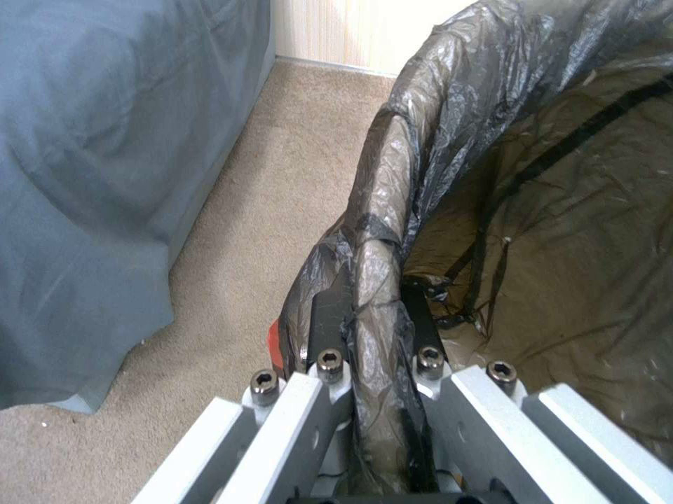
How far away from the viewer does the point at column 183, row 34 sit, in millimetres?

~446 mm.

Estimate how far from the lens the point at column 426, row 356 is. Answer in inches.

~3.9 in.

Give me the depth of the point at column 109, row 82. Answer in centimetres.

~35.0 cm.

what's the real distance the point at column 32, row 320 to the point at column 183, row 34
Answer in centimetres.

~30.8 cm.

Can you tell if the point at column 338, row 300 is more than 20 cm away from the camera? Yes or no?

No.

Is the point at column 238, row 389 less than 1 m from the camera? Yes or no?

Yes.

